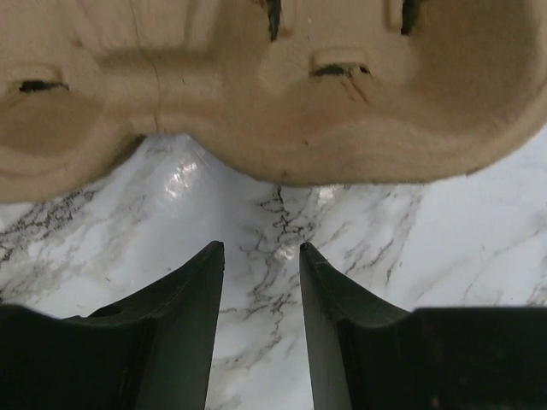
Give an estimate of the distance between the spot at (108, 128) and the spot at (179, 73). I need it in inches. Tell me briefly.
Best guess: 0.9 inches.
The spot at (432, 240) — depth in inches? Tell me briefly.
Looks like 6.6 inches.
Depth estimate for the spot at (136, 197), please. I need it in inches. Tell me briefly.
Estimated at 6.1 inches.
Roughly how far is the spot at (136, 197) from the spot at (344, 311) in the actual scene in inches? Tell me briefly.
roughly 4.6 inches
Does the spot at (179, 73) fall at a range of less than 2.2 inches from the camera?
no
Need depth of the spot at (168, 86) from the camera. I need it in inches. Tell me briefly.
About 3.3 inches from the camera.
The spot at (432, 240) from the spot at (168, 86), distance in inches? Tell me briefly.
approx 5.6 inches
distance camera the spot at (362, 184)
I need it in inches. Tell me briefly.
Roughly 3.7 inches from the viewpoint.
